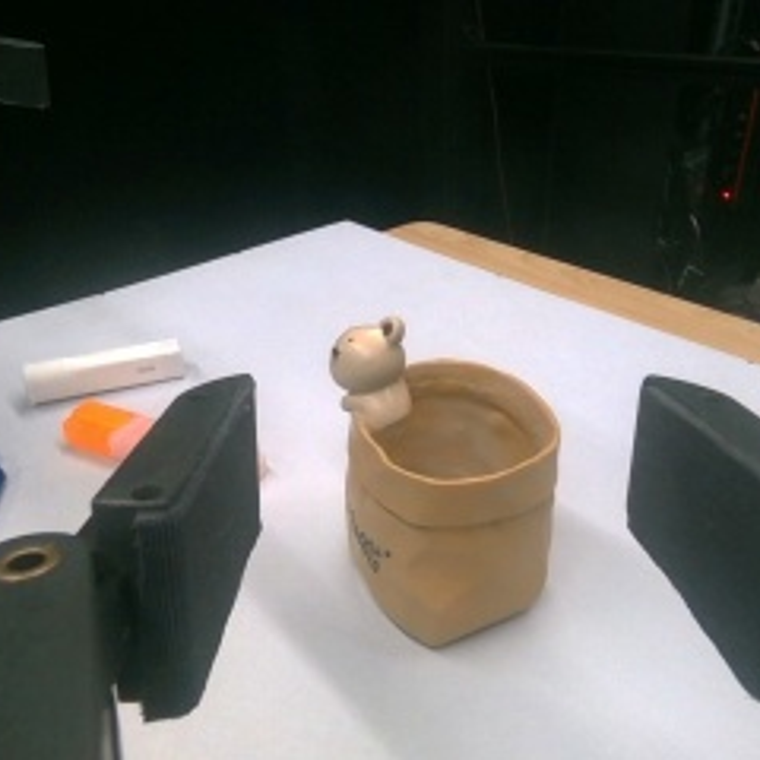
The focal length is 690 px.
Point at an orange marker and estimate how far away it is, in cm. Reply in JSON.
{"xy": [106, 429], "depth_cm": 35.3}
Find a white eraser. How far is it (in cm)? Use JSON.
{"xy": [61, 378], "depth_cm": 39.8}
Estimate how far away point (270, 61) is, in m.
1.21
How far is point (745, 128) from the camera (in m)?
1.90
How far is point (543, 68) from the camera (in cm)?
136.0
